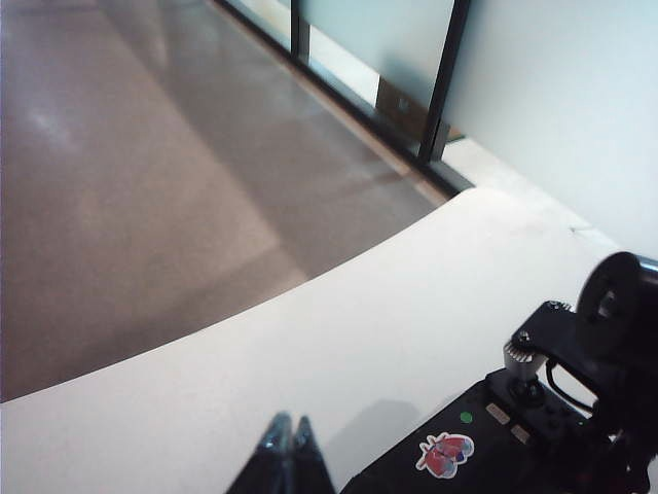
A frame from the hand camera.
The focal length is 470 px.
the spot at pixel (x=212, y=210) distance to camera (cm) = 168.7
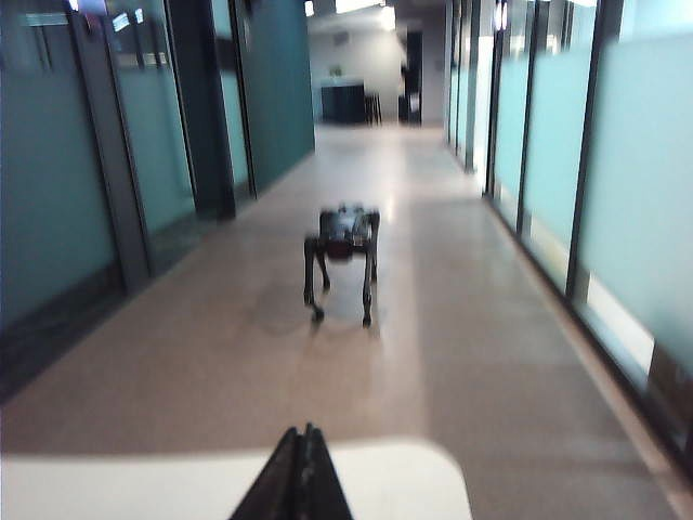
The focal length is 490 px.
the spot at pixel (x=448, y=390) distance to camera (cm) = 178.2
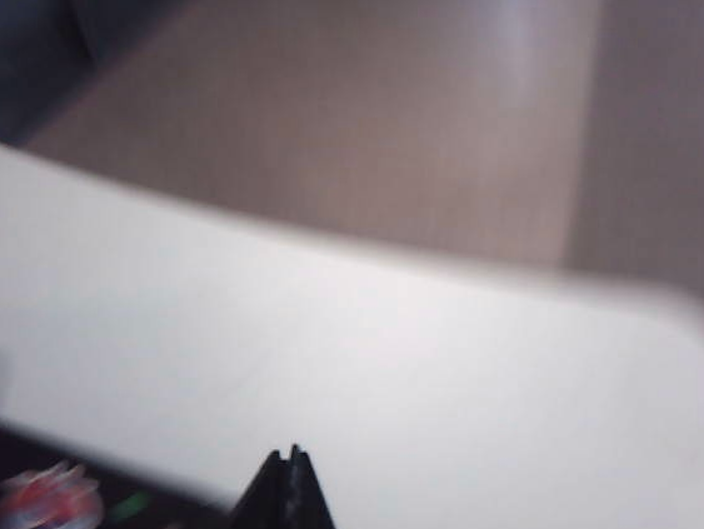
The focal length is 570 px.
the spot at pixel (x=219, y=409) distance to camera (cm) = 34.4
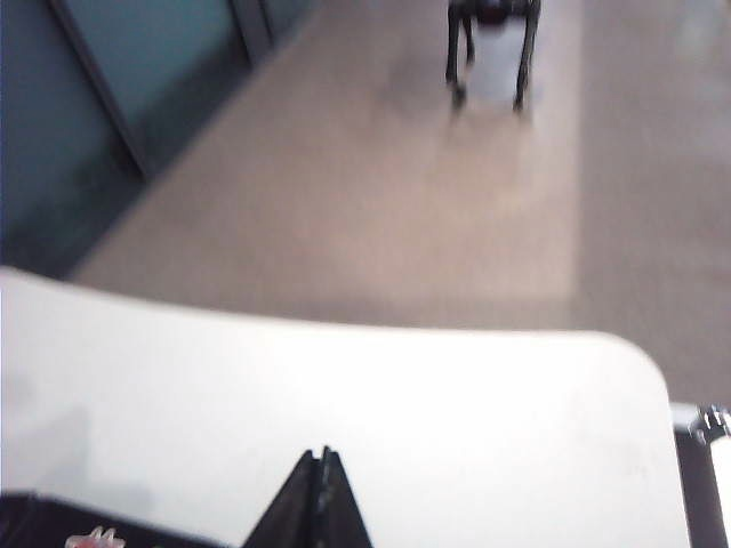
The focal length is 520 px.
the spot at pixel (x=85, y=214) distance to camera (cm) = 176.0
